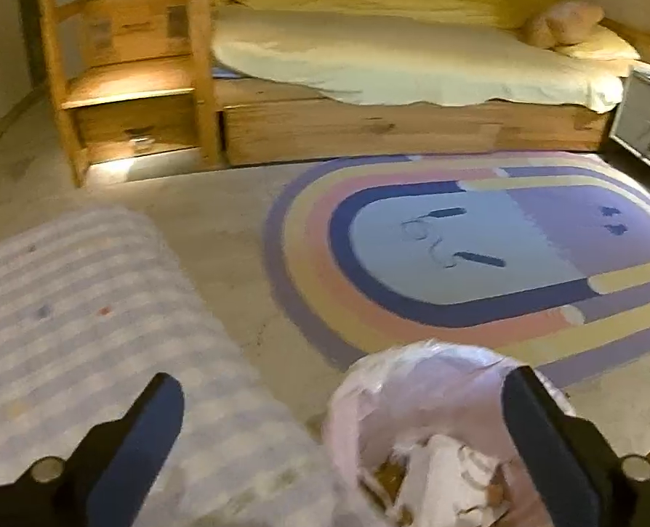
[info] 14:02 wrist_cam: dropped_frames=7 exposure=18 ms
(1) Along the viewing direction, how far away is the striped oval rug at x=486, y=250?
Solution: 106.3 cm
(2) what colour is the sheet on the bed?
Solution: it's a pale yellow or cream colour.
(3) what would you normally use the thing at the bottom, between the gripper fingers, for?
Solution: it's for throwing away rubbish.
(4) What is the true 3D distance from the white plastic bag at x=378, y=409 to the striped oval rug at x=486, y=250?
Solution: 71.8 cm
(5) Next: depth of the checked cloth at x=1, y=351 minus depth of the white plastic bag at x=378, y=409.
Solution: -18.9 cm
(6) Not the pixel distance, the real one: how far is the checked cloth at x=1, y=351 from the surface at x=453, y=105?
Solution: 136.8 cm
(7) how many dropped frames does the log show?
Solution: 7 frames
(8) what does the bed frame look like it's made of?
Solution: it looks like it's made of wood.
